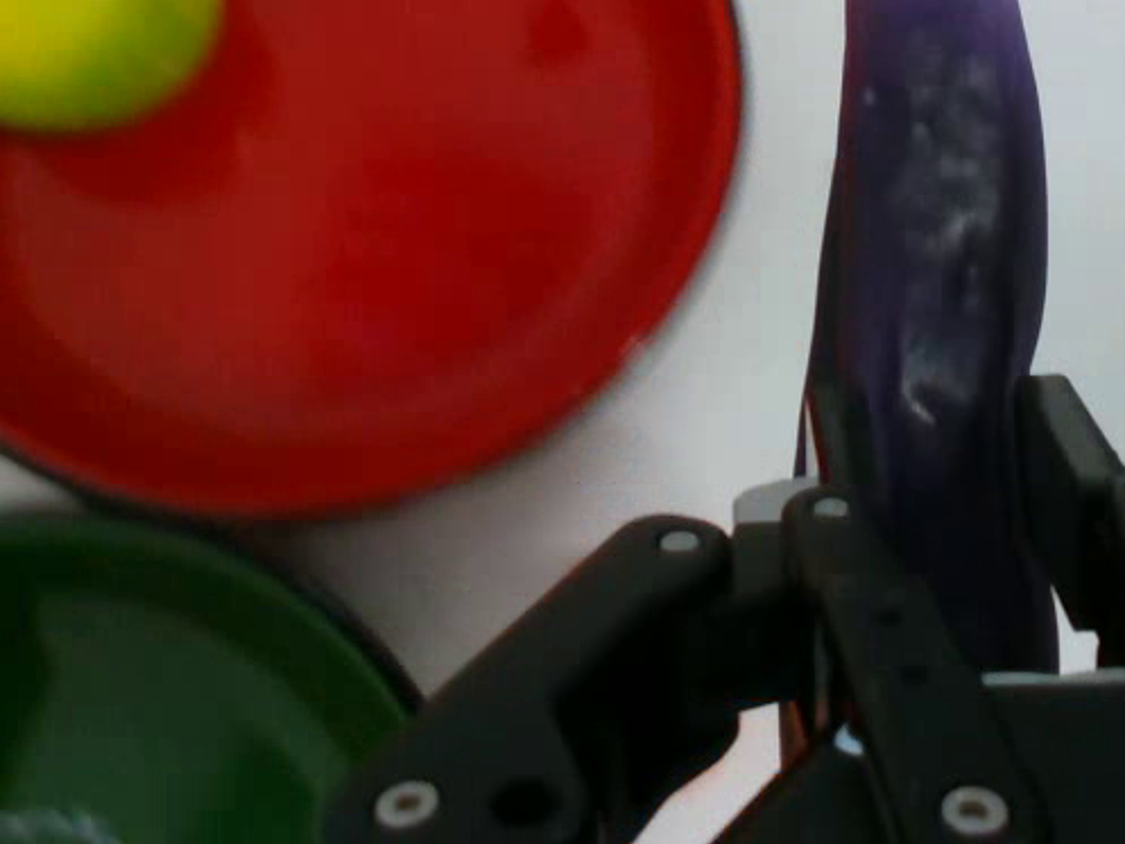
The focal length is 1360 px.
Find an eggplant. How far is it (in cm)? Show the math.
Pixel: (940, 211)
Opposite edges: (826, 219), (1046, 213)
Span in pixels = sqrt((1046 - 826)**2 + (219 - 213)**2) = 220 px
True span ~ 3.1 cm
Depth = focal length * true span / span in pixels = 1360 * 3.1 / 220 = 19.2 cm
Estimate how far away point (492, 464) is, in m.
0.375
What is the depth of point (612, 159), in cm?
39.5
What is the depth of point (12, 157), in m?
0.379
